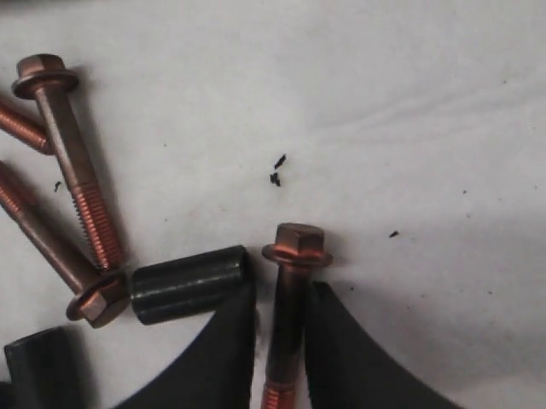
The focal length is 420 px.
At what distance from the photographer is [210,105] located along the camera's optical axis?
0.430 ft

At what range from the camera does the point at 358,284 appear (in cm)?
12.1

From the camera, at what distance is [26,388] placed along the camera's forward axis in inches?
4.81

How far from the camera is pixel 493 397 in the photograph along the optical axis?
114mm

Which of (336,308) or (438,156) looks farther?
(438,156)

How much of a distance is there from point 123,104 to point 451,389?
13.0 centimetres

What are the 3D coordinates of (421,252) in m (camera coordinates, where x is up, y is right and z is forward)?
(-0.019, 0.040, 0.118)

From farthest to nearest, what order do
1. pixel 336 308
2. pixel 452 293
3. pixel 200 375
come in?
pixel 452 293
pixel 336 308
pixel 200 375

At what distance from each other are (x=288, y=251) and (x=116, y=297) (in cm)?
5.5

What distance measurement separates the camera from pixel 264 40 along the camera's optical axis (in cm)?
12.8

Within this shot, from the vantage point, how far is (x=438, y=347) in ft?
0.38

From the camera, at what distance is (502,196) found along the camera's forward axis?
4.52 inches

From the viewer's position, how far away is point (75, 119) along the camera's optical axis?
5.23 inches

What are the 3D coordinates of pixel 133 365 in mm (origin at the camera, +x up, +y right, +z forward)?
(-58, -46, 135)

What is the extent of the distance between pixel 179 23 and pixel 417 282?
107mm

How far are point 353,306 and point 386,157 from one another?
44 millimetres

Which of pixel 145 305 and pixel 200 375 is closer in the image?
pixel 200 375

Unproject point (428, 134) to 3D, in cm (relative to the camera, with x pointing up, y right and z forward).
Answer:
(1.5, 4.3, 11.9)

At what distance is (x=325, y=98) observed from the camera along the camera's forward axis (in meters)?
0.12

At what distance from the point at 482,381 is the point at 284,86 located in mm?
100

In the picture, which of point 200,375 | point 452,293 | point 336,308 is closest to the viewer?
point 200,375
